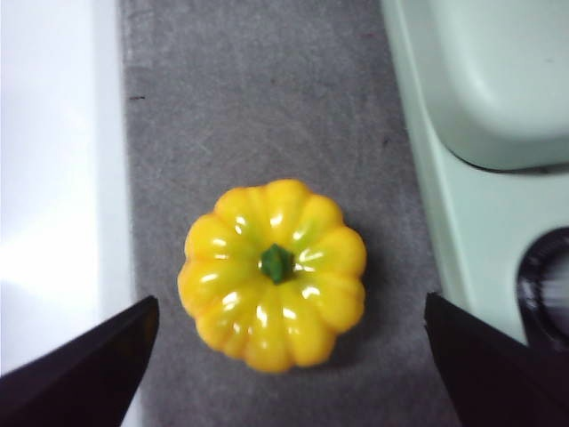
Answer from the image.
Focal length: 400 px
Question: What depth does the camera see the spot at pixel (137, 108) at? Answer in m.
Answer: I'd say 0.232 metres.

Question: distance camera the pumpkin near (273, 275)
Answer in m.
Answer: That's 0.153 metres.

Question: distance camera the spot at pixel (99, 373)
Answer in m.
Answer: I'd estimate 0.091 metres.

